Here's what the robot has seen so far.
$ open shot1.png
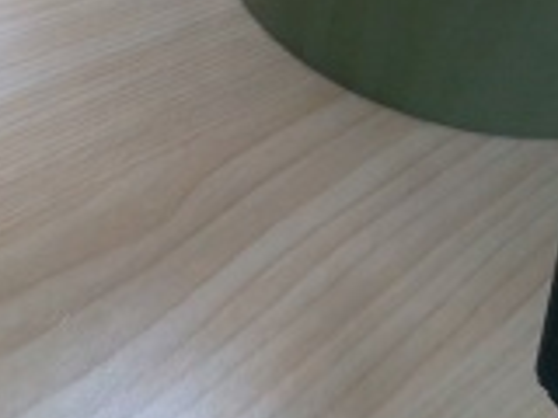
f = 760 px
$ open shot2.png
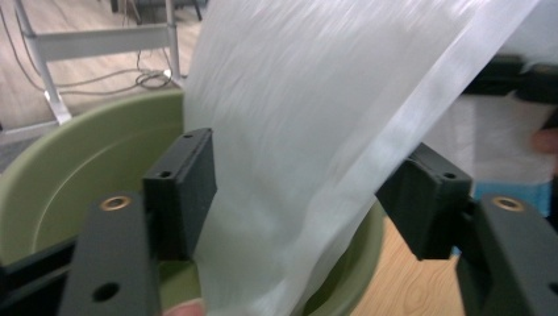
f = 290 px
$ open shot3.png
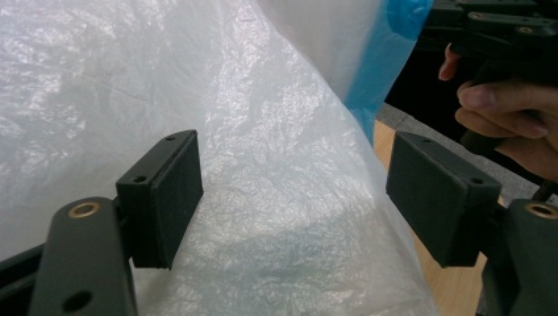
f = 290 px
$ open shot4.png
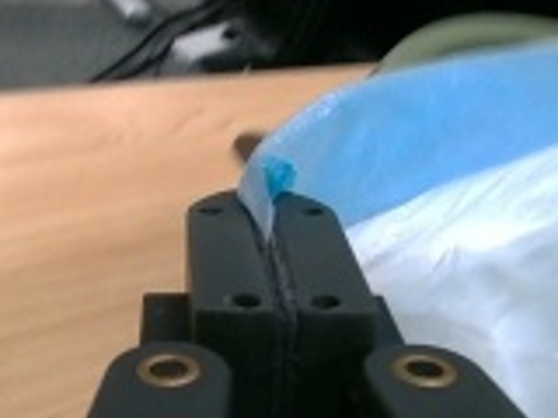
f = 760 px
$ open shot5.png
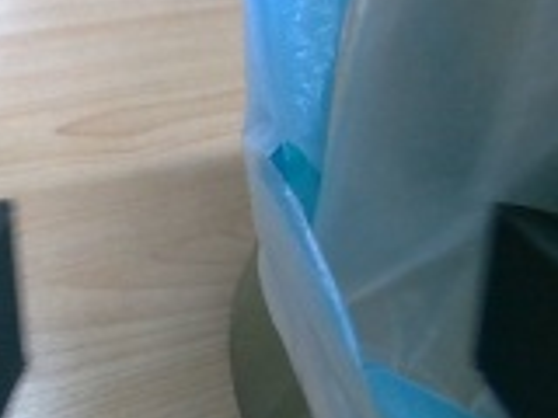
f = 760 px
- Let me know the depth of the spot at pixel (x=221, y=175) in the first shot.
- 19.4 cm from the camera.
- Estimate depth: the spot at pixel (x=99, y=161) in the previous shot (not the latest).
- Somewhere near 42.3 cm.
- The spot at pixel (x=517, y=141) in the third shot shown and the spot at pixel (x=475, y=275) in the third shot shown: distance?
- Somewhere around 20.2 cm.
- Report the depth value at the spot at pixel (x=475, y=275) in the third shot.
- The camera is 32.6 cm from the spot at pixel (x=475, y=275) in the third shot.
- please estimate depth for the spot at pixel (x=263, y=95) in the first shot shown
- Roughly 21.6 cm.
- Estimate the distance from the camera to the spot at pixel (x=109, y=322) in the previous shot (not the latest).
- It's 34.0 cm away.
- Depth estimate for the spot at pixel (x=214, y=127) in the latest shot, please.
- Maybe 27.9 cm.
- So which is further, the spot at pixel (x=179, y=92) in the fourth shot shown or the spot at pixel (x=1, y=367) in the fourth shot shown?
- The spot at pixel (x=179, y=92) in the fourth shot shown.
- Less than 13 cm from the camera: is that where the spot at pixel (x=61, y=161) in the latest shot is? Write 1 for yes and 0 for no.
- 0
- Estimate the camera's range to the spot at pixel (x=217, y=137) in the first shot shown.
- The depth is 20.3 cm.
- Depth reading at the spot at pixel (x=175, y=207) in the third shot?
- Approximately 8.4 cm.
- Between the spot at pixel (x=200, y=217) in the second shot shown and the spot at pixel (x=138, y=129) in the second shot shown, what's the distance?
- 18.5 cm
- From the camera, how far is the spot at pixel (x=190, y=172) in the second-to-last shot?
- Maybe 44.9 cm.
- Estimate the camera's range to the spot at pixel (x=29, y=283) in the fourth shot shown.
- 33.8 cm or so.
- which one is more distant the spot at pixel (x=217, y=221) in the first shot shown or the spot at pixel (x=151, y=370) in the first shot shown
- The spot at pixel (x=217, y=221) in the first shot shown, by depth.
